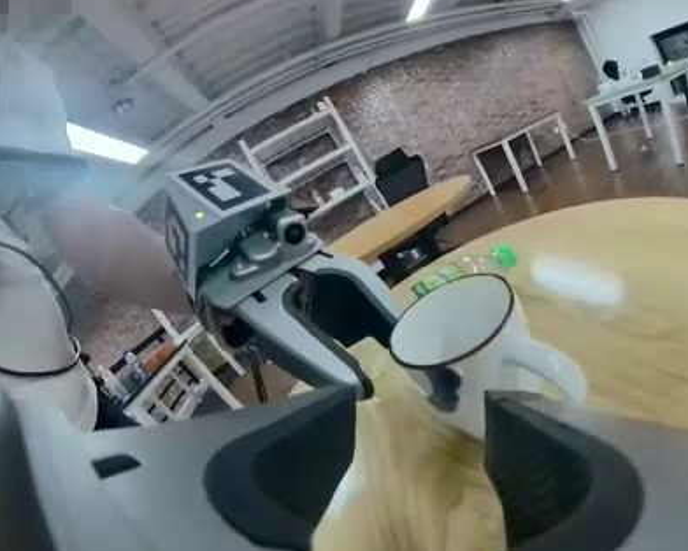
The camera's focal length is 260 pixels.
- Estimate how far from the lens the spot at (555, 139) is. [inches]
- About 122.7 in.
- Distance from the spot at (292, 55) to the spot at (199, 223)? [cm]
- About 378.1 cm.
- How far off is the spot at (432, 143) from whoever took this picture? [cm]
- About 311.7 cm.
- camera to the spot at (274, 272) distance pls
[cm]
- About 20.1 cm.
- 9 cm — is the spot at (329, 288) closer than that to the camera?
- No.
